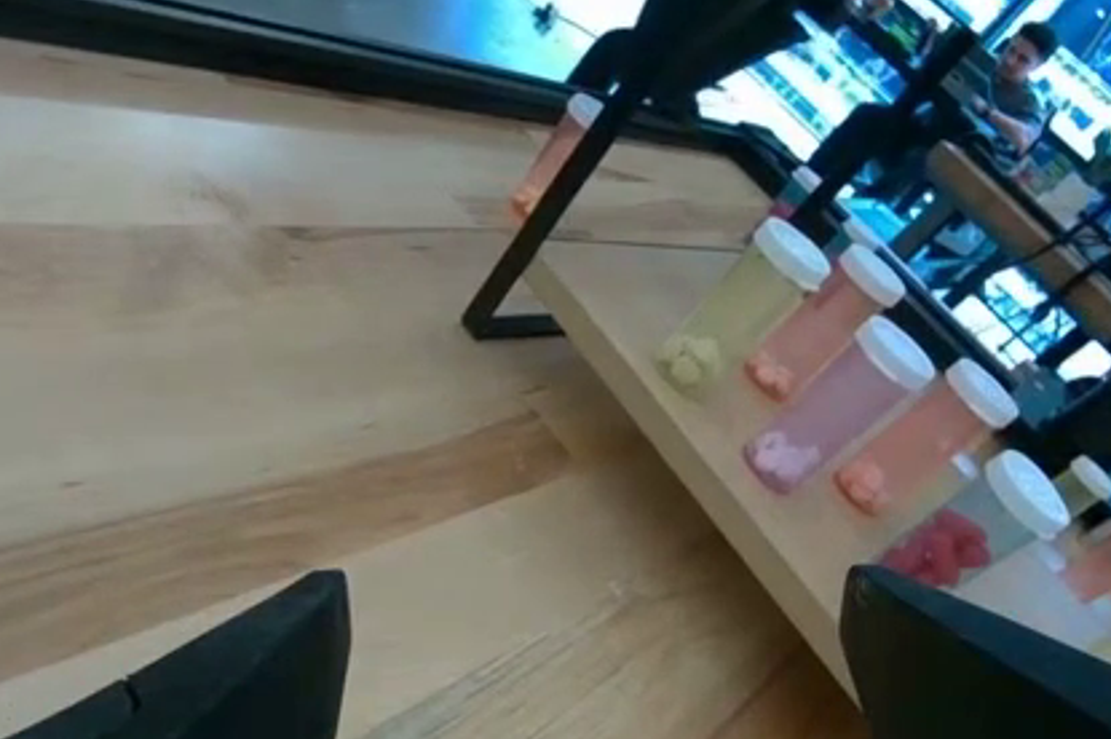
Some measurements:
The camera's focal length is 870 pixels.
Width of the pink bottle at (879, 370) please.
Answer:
The pink bottle at (879, 370): about 2.1 centimeters.
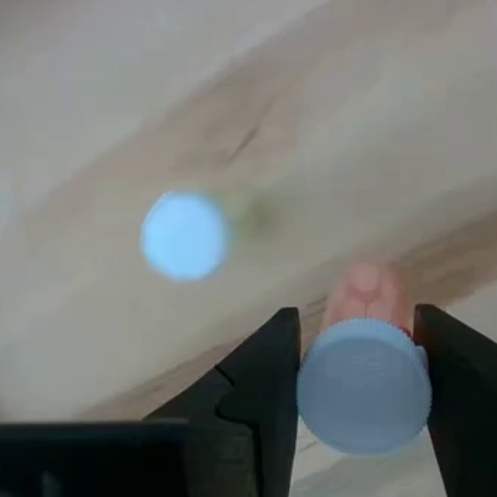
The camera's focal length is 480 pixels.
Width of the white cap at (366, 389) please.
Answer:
The white cap at (366, 389): about 2.3 centimeters.
